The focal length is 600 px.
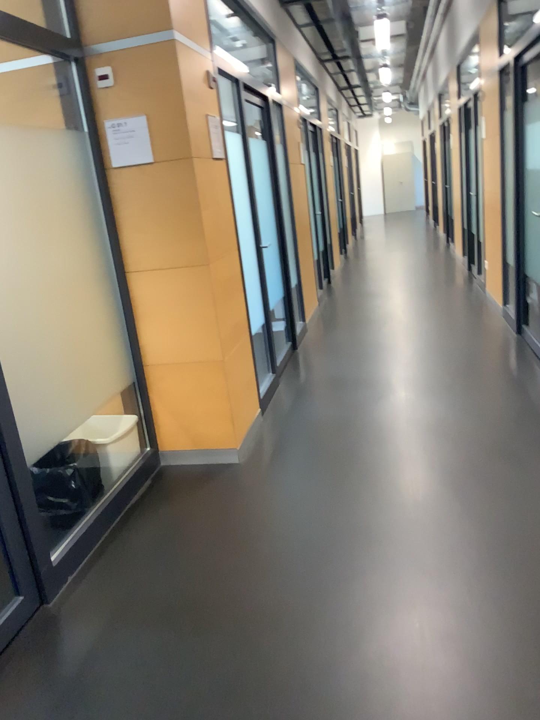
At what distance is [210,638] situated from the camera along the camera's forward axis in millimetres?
1976

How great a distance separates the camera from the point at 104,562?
2461 mm

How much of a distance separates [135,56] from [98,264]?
986 millimetres

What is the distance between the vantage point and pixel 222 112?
11.5 feet

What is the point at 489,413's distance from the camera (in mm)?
3453

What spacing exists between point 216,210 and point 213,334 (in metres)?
0.63

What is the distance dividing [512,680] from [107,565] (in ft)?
5.07

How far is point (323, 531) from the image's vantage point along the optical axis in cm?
251

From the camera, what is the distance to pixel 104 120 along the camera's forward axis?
283cm

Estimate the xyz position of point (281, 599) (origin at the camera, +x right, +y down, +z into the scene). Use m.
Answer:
(0.04, 0.86, 2.13)

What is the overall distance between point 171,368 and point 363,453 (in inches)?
43.5

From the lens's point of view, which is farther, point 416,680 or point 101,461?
point 101,461

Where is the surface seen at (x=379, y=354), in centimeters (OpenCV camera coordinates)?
(87, -3, 478)

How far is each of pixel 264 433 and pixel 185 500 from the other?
2.62ft

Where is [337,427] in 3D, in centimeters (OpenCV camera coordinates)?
(39, 41, 354)

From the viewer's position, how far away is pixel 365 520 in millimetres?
2549

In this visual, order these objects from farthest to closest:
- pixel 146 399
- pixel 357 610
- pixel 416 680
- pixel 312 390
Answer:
1. pixel 312 390
2. pixel 146 399
3. pixel 357 610
4. pixel 416 680

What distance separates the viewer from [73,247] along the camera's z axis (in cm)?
295

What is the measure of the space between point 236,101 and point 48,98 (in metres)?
1.25

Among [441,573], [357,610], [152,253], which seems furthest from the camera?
[152,253]

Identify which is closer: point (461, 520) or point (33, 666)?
point (33, 666)

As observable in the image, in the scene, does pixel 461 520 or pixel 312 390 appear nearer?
pixel 461 520

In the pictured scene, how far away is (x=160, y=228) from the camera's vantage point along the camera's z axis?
2.91 m
